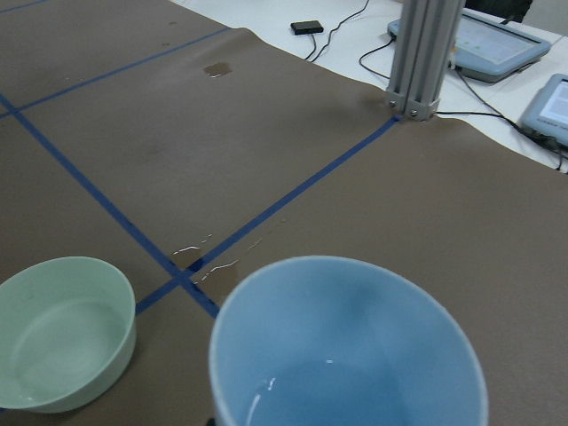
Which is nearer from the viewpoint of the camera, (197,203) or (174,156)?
(197,203)

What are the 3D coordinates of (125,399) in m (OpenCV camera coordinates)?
(-0.116, 0.138, 0.300)

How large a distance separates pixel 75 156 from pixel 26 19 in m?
0.51

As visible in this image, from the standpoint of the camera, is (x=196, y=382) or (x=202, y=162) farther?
(x=202, y=162)

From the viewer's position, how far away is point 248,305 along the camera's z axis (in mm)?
165

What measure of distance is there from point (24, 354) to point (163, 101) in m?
0.39

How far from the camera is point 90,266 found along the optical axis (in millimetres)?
337

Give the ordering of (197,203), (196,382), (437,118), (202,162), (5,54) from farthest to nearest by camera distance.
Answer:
(5,54) → (437,118) → (202,162) → (197,203) → (196,382)

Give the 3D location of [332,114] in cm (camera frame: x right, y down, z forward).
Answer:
(6.6, -13.4, 56.1)

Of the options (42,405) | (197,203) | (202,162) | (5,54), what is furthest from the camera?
(5,54)

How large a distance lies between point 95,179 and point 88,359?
228mm

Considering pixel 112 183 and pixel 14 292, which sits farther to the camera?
pixel 112 183

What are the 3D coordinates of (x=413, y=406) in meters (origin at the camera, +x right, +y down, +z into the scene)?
(0.051, 0.078, 0.163)

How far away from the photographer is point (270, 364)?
17.6 cm

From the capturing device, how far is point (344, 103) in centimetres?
58.1

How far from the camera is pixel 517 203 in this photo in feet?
1.43

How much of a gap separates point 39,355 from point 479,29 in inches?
38.99

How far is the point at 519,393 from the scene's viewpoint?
0.30 meters

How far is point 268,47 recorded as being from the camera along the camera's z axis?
2.340 ft

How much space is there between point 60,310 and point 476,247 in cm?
38.2

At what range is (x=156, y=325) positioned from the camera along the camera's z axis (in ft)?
1.12

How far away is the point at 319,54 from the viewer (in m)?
0.83

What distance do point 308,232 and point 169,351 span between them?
171 millimetres
